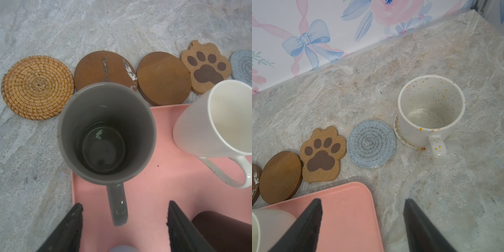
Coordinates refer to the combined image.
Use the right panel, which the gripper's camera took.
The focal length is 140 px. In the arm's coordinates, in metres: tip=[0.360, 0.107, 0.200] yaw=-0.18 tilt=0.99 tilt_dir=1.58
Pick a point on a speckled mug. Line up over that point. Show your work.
Speckled mug: at (431, 109)
Where the gripper would land: (389, 206)
Error right in the picture ≈ 0.102 m
Error up in the picture ≈ 0.162 m
Picture right, in the arm's axes = (cos(yaw), sin(yaw)) = (cos(-0.18), sin(-0.18)) = (0.984, -0.179)
Picture up, in the arm's axes = (-sin(yaw), cos(yaw)) = (0.179, 0.984)
Move = error right * picture right + error up * picture up = 0.102 * (0.984, -0.179) + 0.162 * (0.179, 0.984) = (0.129, 0.141) m
Goal = tip + move = (0.360, 0.107) + (0.129, 0.141) = (0.489, 0.248) m
Distance to move = sqrt(0.129^2 + 0.141^2) = 0.191 m
Lined up before the move (within 0.02 m)? 0.191 >= 0.02, so no
